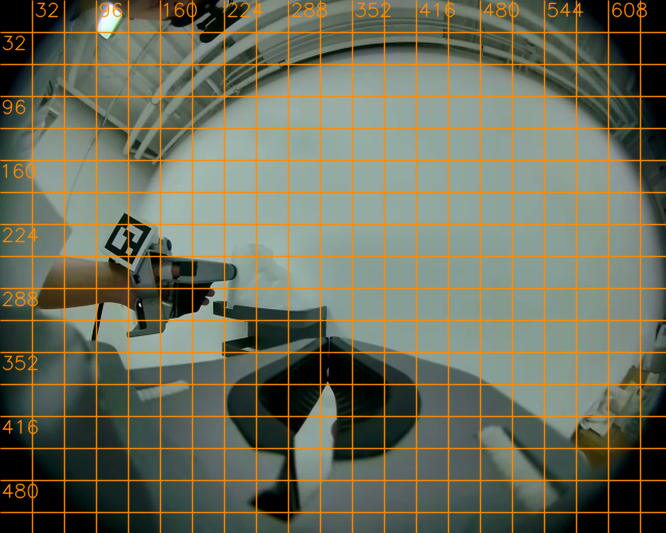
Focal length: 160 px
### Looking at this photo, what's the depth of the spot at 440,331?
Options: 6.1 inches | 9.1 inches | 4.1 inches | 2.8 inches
9.1 inches

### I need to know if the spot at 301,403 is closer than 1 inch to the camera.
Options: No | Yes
No

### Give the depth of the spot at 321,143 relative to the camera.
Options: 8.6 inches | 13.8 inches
13.8 inches

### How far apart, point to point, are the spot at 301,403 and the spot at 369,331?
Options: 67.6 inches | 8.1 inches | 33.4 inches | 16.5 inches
8.1 inches

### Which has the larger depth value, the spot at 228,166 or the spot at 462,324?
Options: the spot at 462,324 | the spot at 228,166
the spot at 228,166

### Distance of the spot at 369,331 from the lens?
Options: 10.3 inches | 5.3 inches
10.3 inches

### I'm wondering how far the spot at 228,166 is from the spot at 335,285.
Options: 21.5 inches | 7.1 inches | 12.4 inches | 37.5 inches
21.5 inches

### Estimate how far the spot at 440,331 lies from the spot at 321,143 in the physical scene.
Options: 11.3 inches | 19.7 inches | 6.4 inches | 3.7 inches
19.7 inches

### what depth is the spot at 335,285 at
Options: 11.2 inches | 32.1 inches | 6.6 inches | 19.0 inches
11.2 inches

